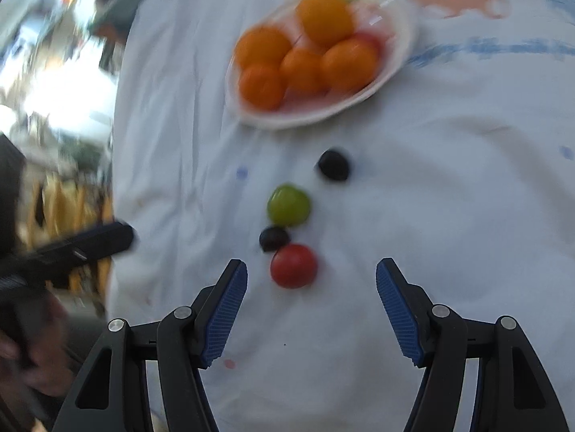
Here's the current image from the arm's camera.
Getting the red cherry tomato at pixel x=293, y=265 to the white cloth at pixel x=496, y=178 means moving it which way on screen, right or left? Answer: Right.
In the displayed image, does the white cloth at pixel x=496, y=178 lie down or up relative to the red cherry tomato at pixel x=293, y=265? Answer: Up.
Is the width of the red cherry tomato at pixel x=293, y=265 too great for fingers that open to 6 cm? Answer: No.
